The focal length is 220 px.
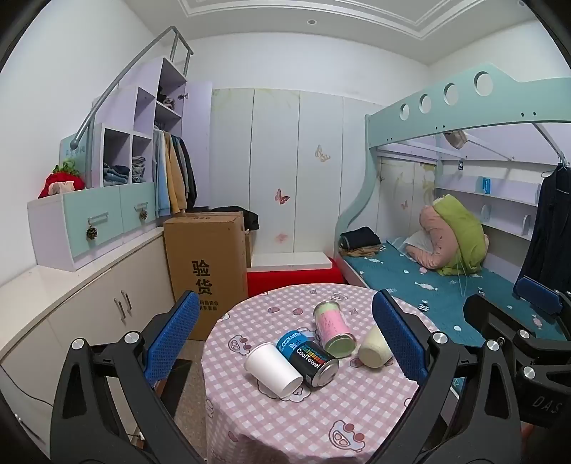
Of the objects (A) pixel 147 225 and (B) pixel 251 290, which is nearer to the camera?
(A) pixel 147 225

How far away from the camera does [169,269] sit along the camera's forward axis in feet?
3.816

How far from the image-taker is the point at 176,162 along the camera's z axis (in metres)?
1.289

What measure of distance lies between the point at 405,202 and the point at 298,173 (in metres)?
1.114

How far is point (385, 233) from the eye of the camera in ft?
6.547

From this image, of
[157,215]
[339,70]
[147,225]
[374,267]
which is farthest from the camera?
[339,70]

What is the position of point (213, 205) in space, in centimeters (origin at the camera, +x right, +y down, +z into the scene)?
(-61.4, -21.2, 179.0)

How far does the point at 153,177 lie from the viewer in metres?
1.162

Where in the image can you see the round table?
[321,421]

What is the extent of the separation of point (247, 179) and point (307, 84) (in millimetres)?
1018

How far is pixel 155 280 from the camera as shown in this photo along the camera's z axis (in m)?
1.010

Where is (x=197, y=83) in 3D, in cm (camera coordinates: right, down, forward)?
(-75.5, -125.2, 145.8)

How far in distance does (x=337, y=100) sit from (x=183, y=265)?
181.2 cm

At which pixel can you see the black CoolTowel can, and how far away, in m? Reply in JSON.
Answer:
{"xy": [309, 359], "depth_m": 0.318}

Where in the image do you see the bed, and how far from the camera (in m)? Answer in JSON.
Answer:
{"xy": [428, 282], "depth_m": 1.216}

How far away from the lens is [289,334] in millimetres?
382

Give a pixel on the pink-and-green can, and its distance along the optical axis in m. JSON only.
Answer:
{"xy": [333, 328], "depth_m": 0.395}

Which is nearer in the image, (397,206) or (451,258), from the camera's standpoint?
(451,258)

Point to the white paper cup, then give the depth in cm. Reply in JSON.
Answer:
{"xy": [273, 369], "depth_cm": 30.1}

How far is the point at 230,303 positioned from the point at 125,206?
31.89 inches

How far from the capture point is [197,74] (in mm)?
1502

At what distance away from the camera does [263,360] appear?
0.315m

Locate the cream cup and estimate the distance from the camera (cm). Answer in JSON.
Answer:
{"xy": [373, 346], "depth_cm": 33.5}
